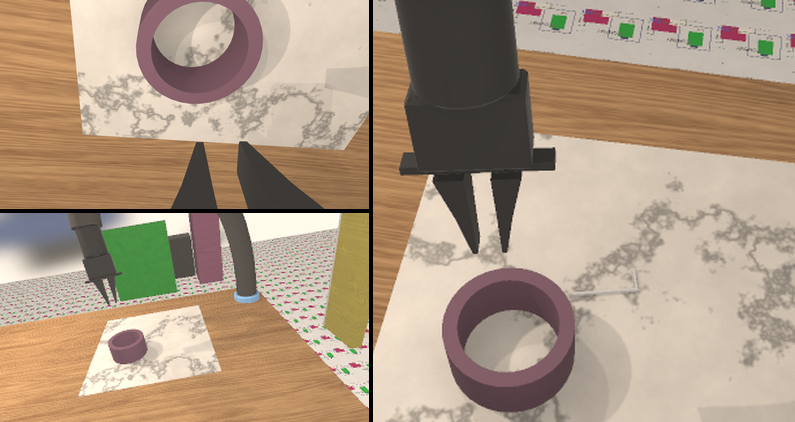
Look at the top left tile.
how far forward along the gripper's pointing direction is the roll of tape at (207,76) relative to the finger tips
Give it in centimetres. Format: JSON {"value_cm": 14.0}
